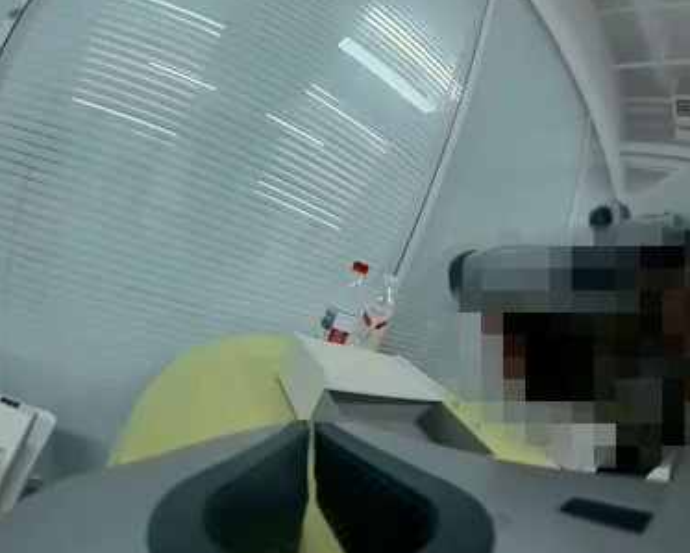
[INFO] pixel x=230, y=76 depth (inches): 19.8
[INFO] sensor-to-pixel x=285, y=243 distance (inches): 26.3
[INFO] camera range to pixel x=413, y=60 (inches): 27.8
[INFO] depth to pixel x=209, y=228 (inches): 22.4
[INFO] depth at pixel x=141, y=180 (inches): 18.5
